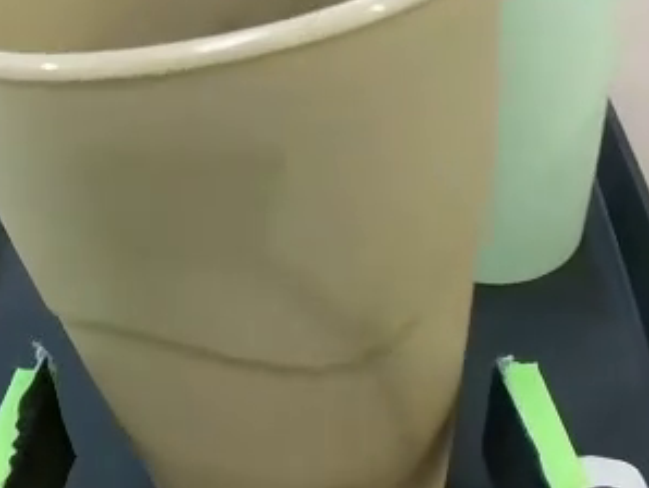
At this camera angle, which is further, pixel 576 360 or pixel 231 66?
pixel 576 360

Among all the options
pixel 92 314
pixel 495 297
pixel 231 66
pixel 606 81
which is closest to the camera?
pixel 231 66

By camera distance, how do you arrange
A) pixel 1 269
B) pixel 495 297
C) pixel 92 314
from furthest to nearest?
pixel 1 269, pixel 495 297, pixel 92 314

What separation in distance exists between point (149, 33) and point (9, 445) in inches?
3.18

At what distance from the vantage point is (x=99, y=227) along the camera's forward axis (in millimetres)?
89

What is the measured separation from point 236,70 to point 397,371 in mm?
60

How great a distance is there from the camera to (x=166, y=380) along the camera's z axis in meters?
0.111

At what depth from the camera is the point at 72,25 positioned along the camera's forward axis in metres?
0.134

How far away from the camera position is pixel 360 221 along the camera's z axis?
92 mm

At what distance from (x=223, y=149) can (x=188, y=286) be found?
0.022 metres

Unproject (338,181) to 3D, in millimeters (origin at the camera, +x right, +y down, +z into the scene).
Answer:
(2, -7, 87)

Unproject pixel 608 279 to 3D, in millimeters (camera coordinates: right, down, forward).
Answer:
(96, 14, 257)

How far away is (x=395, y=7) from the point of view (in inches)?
3.01

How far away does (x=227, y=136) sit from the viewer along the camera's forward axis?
0.079m

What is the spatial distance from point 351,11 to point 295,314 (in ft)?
0.133

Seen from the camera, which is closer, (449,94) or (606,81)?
(449,94)

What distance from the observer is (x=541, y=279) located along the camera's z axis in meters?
0.260

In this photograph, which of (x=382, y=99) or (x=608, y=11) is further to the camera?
(x=608, y=11)

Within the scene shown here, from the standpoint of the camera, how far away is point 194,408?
0.378 ft

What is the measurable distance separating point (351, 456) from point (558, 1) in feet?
0.413

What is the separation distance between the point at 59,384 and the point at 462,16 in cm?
20.2

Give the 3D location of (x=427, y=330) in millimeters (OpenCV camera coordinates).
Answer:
(15, 13, 116)

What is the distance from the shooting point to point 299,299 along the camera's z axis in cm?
9.8
